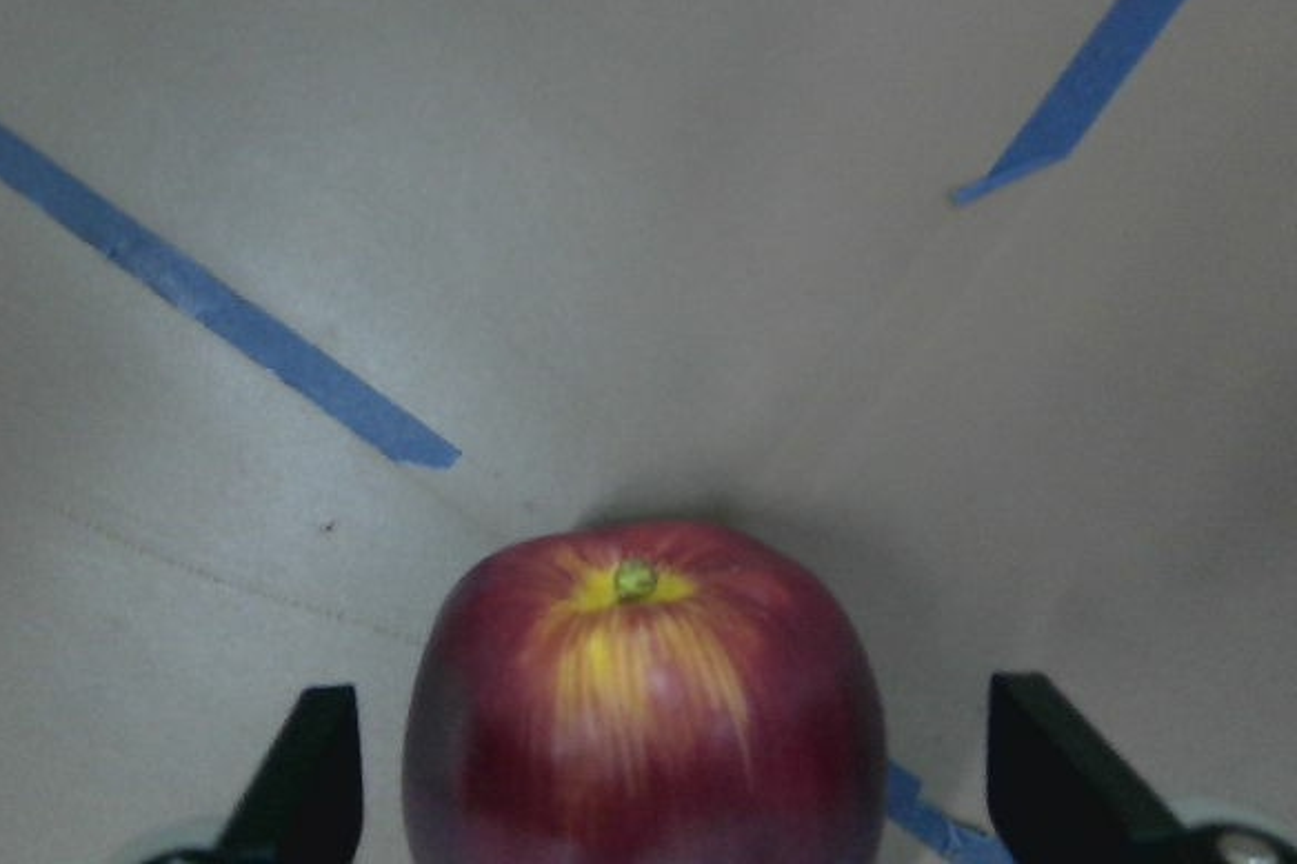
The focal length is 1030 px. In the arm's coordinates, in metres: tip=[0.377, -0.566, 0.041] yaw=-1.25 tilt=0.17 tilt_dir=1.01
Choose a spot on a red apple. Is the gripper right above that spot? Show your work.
Red apple: pixel (642, 691)
Spot straight below the gripper: (666, 702)
Offset right in the picture ≈ -0.003 m
Offset up in the picture ≈ 0.006 m
Picture right, in the arm's axes = (cos(yaw), sin(yaw)) = (cos(-1.25), sin(-1.25)) = (0.315, -0.949)
Picture up, in the arm's axes = (-sin(yaw), cos(yaw)) = (0.949, 0.315)
Move = offset right × picture right + offset up × picture up = -0.003 × (0.315, -0.949) + 0.006 × (0.949, 0.315) = (0.005, 0.005) m
Target = tip + move = (0.377, -0.566) + (0.005, 0.005) = (0.382, -0.561) m
Length of the move = √(0.005² + 0.005²) = 0.007 m
Lined up (within 0.02 m)? 0.007 < 0.02, so yes
